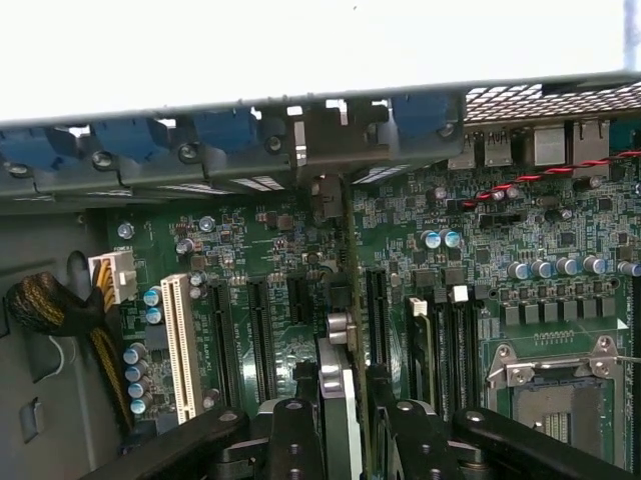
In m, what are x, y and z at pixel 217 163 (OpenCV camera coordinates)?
(-0.024, -0.019, 0.094)

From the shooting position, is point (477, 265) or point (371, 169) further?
point (477, 265)

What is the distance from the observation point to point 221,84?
5.2cm

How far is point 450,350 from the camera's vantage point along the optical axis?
0.209 m

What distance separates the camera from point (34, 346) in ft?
0.506

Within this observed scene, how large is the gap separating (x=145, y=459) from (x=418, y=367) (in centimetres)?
15.4

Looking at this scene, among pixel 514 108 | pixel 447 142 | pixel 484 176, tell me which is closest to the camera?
pixel 447 142

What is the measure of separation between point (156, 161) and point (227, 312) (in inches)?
4.97

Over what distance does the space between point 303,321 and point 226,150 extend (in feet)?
0.430

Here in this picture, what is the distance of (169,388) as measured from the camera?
0.687 feet

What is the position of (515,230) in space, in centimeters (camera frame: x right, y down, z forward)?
(10.3, -0.8, 20.7)

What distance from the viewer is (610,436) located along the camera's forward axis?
21.8 cm

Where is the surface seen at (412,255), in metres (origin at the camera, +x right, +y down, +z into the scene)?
(0.048, 0.006, 0.206)

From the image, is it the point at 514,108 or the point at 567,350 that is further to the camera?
the point at 567,350

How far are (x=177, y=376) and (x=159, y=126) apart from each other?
5.86 inches

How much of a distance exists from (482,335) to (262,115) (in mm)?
175

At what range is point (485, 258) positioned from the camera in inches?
8.15

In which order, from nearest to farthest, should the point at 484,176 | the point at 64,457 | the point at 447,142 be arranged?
the point at 447,142 → the point at 64,457 → the point at 484,176

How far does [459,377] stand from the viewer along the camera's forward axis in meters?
0.211

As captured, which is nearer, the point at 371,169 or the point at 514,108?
the point at 371,169

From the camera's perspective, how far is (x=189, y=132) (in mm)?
90

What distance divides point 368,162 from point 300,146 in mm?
17

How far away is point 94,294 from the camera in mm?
163
